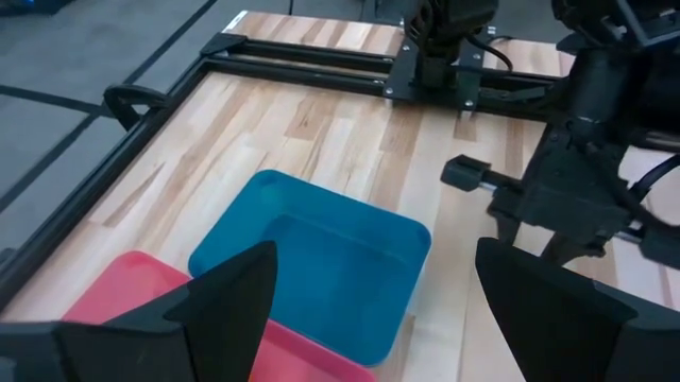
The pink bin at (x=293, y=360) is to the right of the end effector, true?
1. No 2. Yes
1
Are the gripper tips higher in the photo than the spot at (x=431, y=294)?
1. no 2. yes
2
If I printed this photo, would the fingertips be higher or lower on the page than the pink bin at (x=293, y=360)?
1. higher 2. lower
1
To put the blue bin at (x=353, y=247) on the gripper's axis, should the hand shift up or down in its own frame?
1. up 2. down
2
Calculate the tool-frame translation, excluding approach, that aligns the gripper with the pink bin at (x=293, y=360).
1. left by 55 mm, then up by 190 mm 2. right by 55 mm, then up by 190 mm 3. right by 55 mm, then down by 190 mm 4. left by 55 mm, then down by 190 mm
4
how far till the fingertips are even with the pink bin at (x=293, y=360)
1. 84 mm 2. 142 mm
2
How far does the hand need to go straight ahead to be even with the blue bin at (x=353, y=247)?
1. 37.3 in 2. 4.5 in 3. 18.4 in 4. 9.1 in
4
